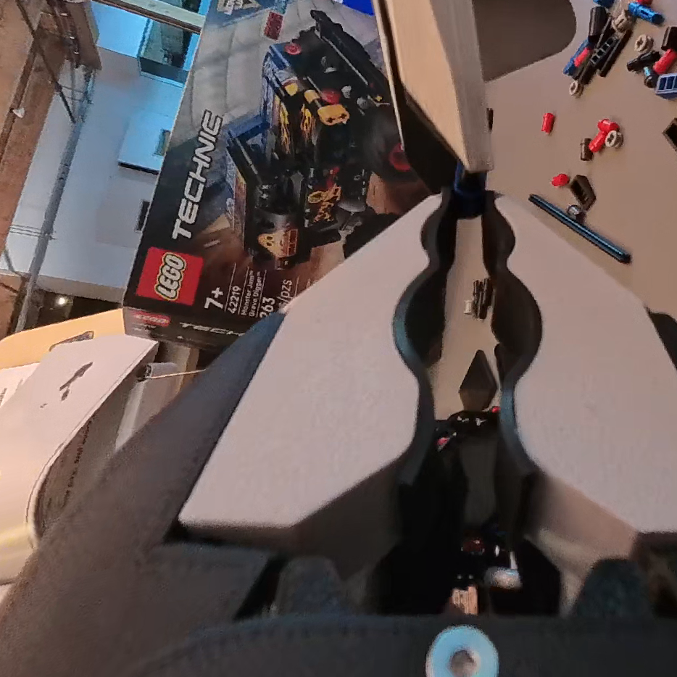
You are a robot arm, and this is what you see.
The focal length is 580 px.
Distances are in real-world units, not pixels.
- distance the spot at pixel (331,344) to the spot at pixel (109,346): 0.43 m
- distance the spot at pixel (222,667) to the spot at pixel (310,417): 0.03 m
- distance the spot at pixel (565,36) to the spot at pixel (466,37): 0.07 m
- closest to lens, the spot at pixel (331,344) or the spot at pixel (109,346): the spot at pixel (331,344)
